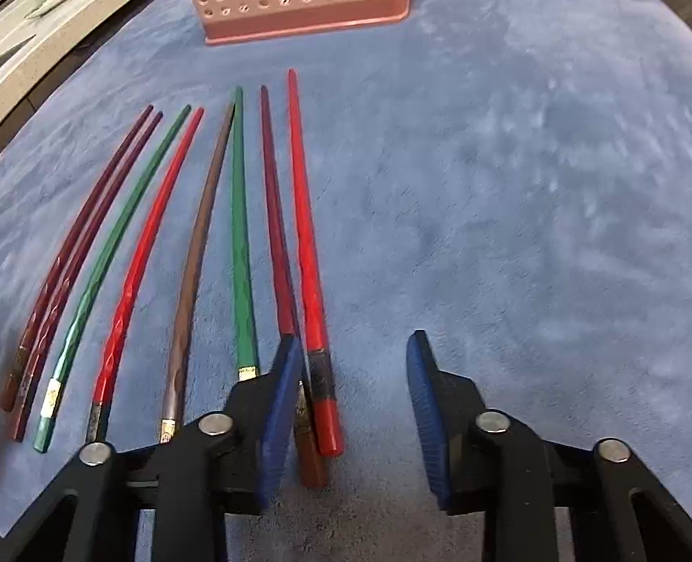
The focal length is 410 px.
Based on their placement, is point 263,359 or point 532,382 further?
point 263,359

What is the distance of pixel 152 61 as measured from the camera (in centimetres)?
32.4

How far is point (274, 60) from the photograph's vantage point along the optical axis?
0.896 ft

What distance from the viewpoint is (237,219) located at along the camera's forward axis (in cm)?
19.3

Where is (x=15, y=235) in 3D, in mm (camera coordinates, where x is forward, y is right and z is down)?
(234, -251, -27)

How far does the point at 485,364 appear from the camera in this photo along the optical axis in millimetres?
141

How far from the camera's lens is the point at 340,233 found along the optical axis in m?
0.181

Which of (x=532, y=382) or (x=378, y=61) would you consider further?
(x=378, y=61)

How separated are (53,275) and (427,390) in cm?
22.4

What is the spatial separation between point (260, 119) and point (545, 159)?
0.168m

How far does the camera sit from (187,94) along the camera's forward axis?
0.269m

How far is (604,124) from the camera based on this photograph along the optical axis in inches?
7.30

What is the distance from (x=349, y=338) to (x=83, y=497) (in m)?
0.114

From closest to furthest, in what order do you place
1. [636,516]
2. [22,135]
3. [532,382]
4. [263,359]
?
[636,516] < [532,382] < [263,359] < [22,135]

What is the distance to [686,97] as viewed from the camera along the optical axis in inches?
7.30

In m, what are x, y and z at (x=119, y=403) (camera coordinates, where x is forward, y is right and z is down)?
(0.158, -0.101, 0.057)

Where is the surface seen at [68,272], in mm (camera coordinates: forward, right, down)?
(197, -159, -1)

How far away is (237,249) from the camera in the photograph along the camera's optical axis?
18.2 centimetres

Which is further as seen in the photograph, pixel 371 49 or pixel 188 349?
pixel 371 49

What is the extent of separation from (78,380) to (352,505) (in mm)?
142

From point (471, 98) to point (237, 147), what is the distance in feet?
0.457

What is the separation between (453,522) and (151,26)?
1.811 feet

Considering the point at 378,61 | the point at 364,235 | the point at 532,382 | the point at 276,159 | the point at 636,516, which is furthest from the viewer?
the point at 378,61
